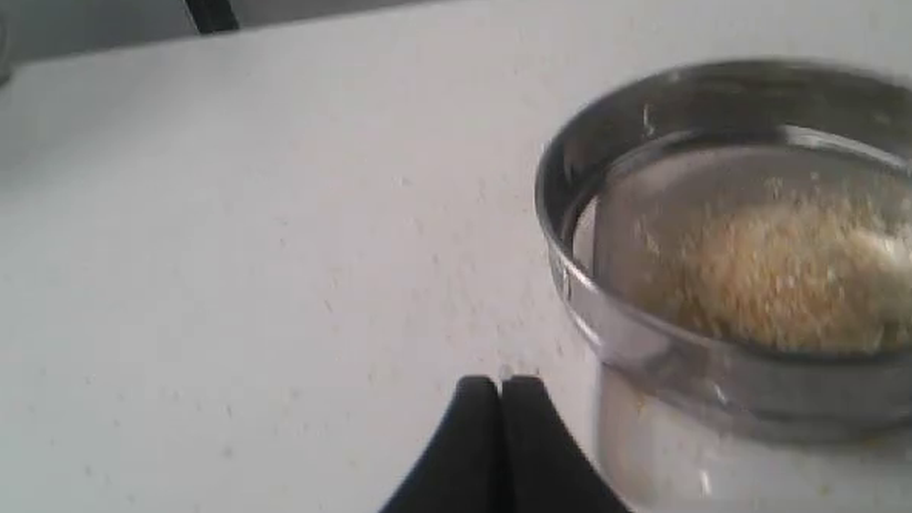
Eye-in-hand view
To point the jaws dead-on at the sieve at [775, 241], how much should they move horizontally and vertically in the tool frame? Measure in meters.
Shift 0.124 meters to the right and 0.050 meters down.
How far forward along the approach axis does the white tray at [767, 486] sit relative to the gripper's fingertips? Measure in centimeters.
The white tray at [767, 486] is 12.4 centimeters ahead.
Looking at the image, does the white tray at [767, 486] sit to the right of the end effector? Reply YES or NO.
YES
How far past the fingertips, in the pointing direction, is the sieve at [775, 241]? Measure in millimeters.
209 millimeters along the approach axis.
